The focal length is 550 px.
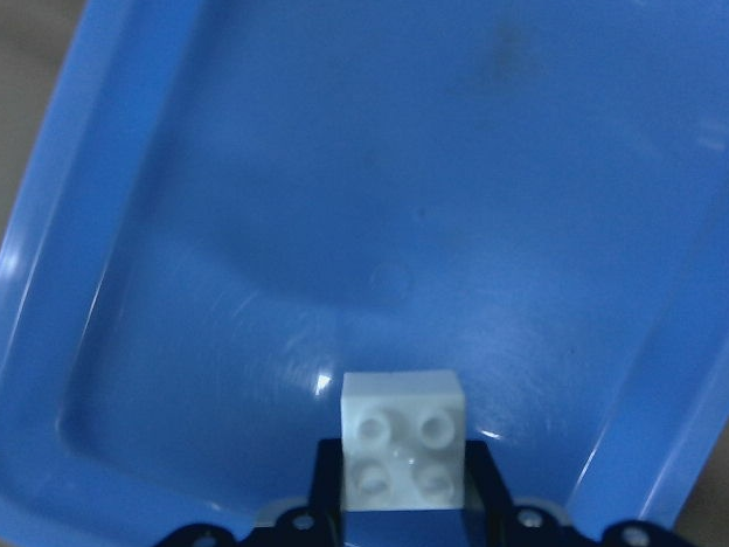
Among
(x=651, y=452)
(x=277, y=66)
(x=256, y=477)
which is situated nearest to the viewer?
(x=277, y=66)

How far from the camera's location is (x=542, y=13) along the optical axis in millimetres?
197

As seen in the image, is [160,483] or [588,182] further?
[160,483]

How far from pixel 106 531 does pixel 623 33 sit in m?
0.278

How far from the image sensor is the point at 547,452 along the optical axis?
9.67 inches

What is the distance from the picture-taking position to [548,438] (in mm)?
244

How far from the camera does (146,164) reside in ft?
0.683

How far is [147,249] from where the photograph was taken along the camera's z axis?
0.216 metres

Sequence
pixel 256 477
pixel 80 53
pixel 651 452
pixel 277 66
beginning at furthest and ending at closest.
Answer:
pixel 256 477 → pixel 651 452 → pixel 277 66 → pixel 80 53

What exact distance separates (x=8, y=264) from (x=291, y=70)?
0.393 ft

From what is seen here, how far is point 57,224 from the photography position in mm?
190

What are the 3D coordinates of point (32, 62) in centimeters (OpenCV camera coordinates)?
(-12.4, -7.9, 20.4)

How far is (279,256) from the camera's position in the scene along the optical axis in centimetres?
21.8

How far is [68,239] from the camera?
19.7 cm

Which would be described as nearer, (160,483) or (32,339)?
(32,339)

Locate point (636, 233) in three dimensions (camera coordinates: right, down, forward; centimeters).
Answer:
(11.0, -1.6, 21.9)

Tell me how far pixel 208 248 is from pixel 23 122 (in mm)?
84

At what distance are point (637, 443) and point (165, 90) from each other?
232 millimetres

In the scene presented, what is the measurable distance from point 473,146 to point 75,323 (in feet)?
0.562

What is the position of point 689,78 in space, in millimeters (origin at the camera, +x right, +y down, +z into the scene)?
(123, -74, 204)

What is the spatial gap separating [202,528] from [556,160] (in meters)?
0.176

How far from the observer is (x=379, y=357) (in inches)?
9.07

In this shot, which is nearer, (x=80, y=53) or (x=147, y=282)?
(x=80, y=53)
